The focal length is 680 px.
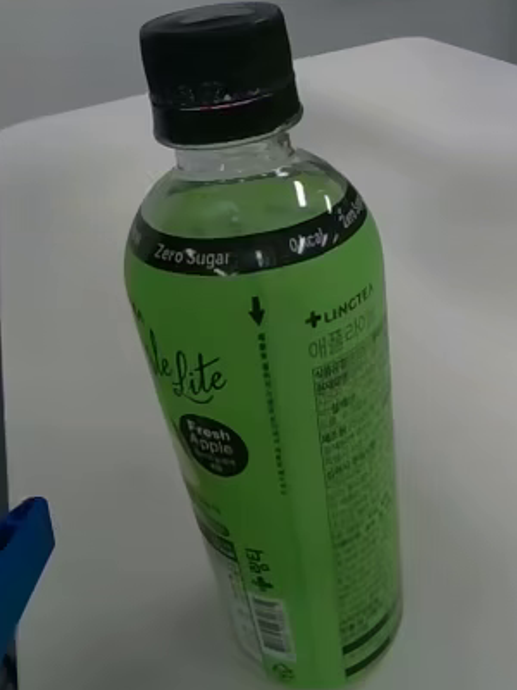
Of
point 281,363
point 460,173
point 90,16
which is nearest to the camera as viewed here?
point 281,363

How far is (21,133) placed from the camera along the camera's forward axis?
80.3cm

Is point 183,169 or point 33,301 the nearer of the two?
point 183,169

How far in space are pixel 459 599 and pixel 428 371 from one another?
0.133 metres

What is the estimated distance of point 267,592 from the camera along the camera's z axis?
0.196 metres

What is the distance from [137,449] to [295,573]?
0.163 metres

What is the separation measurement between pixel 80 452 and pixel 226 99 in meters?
0.245

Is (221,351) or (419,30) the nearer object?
(221,351)

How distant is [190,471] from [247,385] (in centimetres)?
4.4

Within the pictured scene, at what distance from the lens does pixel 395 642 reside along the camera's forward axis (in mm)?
237

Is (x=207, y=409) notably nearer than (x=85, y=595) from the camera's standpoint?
Yes

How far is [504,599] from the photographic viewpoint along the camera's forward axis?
0.797ft

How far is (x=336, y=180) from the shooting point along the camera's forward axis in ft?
0.499

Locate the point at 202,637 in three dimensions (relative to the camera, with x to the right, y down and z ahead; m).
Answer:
(-0.020, 0.105, 0.250)

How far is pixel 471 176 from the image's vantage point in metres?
0.539

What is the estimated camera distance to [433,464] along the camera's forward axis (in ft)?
0.984

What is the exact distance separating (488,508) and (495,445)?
3.7 centimetres

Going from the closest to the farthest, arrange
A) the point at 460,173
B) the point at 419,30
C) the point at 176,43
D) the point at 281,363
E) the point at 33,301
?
the point at 176,43 → the point at 281,363 → the point at 33,301 → the point at 460,173 → the point at 419,30

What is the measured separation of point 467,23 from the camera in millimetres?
1918

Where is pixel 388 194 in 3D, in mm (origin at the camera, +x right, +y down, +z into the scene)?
(104, -121, 534)

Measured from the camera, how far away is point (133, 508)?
30.5 centimetres

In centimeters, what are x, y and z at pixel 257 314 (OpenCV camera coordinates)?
(0.0, -0.6, 14.1)

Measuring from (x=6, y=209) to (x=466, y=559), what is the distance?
0.508 metres
